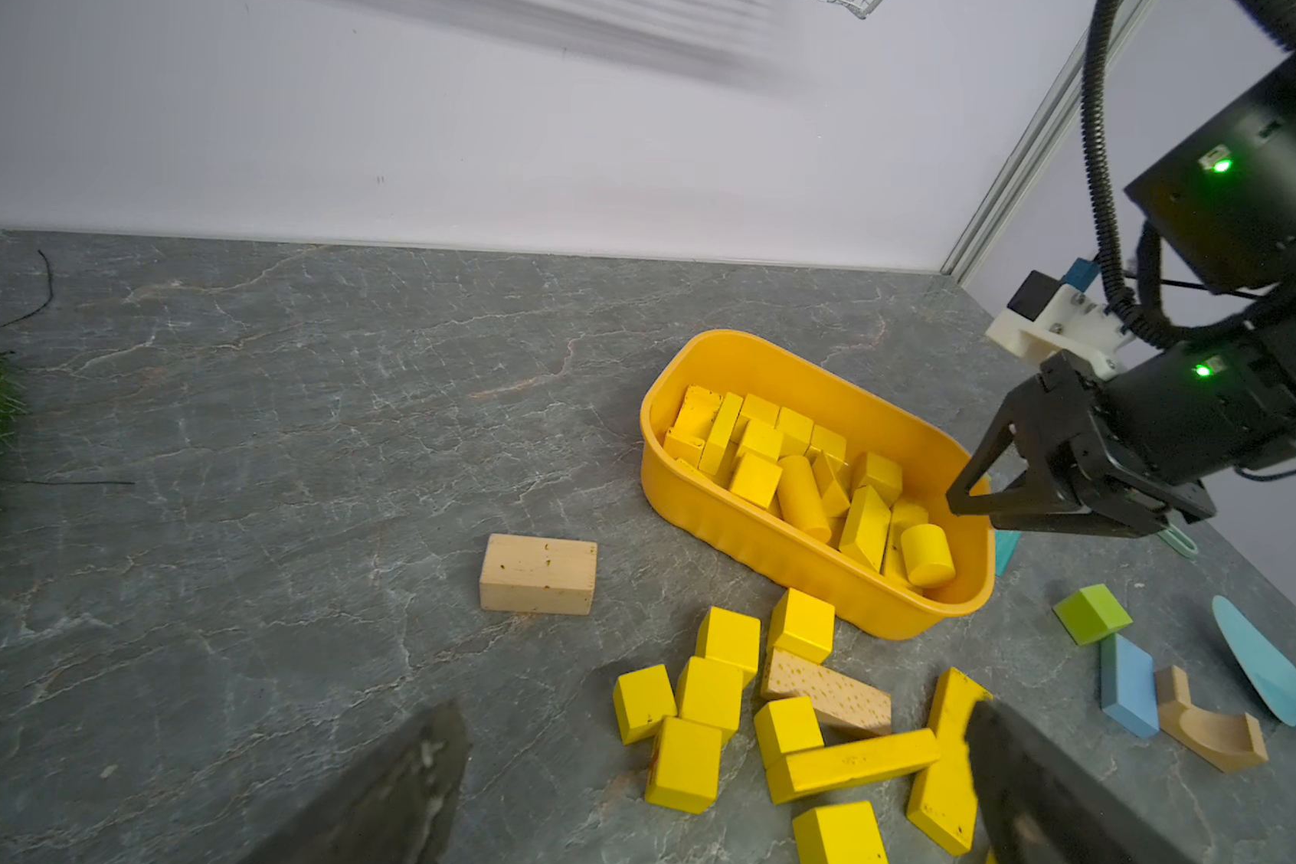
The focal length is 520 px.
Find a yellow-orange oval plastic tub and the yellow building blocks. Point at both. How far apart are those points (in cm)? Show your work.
Yellow-orange oval plastic tub: at (755, 541), depth ~ 32.1 cm
Yellow building blocks: at (838, 846), depth ~ 23.3 cm
Gap in the image plane ~ 11.7 cm
Depth gap = 32.1 - 23.3 = 8.8 cm
Distance = sqrt(gap in the image plane**2 + depth gap**2) = sqrt(11.7**2 + 8.8**2) = 14.6 cm
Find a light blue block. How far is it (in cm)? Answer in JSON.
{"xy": [1127, 682], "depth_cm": 35.6}
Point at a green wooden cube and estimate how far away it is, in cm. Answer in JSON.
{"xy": [1092, 613], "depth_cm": 37.6}
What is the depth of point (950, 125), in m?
0.67
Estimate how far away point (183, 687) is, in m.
0.23
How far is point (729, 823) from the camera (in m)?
0.25
